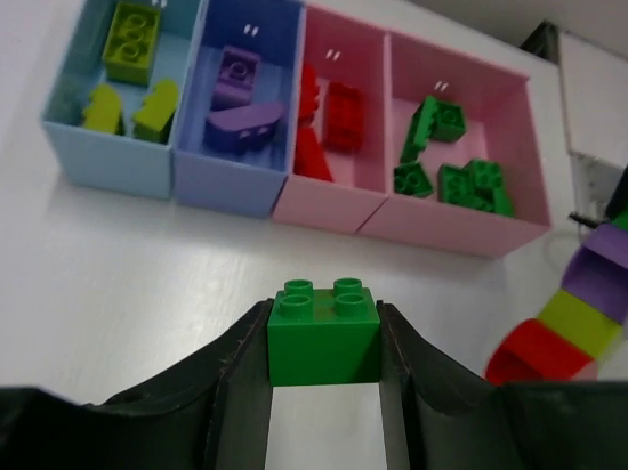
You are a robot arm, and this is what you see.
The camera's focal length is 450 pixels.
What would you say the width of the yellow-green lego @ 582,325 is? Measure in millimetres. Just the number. 18
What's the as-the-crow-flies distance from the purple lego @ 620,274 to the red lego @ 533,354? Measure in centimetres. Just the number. 5.2
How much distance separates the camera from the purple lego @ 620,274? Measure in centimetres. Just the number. 19.5
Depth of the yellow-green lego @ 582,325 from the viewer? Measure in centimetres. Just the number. 20.1
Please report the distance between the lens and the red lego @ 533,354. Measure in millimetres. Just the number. 195
